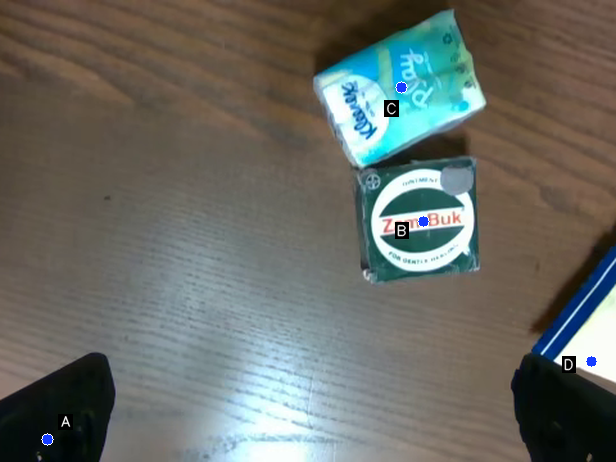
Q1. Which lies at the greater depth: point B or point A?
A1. Point B.

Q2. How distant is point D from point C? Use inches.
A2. 8.5 inches.

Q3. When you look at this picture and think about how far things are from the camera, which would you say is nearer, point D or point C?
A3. Point C.

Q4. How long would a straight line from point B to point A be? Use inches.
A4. 7.4 inches.

